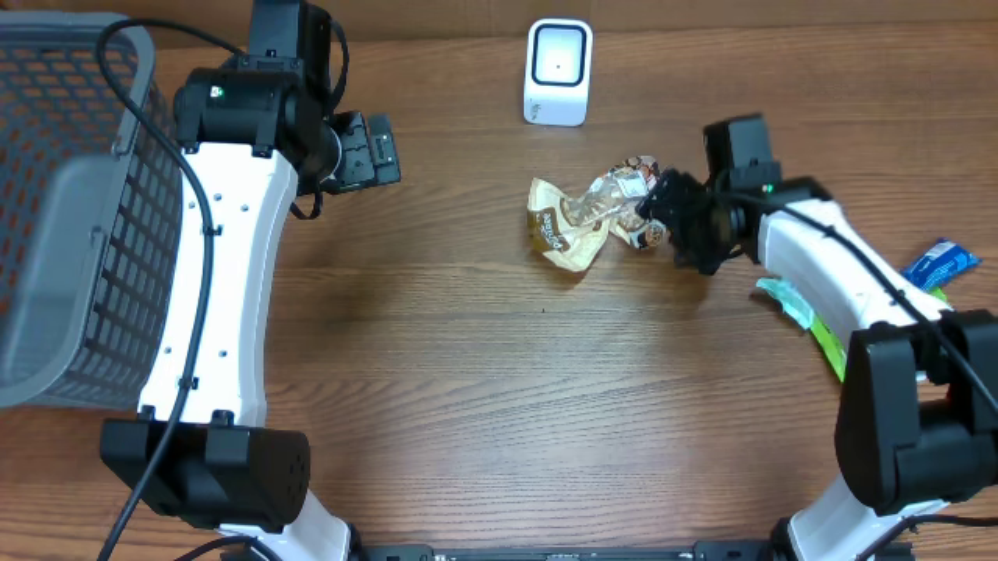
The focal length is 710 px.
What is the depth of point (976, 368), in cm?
44.9
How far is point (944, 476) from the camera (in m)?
0.458
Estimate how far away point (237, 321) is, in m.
0.435
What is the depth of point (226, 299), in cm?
43.5
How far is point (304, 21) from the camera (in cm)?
54.2
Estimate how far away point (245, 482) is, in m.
0.422
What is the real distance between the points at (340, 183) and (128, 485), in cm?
31.1
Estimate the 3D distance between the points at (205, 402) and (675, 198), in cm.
56.0
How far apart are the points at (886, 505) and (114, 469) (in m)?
0.486
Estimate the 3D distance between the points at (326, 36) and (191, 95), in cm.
13.7
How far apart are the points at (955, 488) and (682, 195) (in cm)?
42.3
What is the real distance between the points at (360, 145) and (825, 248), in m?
0.404
